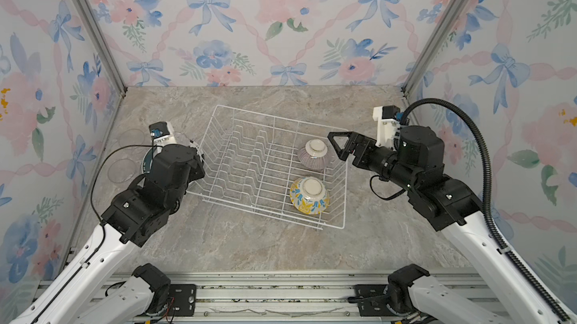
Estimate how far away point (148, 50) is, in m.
1.120
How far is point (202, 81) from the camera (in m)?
1.234
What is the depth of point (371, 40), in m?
1.094
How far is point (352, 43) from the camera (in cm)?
109.7
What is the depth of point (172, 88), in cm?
122.9
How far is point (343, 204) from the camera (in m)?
0.800
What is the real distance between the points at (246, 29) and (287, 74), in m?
0.265
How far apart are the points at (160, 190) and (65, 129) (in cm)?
55.9
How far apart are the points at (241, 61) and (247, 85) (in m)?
0.114
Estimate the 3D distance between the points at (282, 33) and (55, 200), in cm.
88.2
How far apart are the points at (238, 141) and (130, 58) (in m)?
0.532
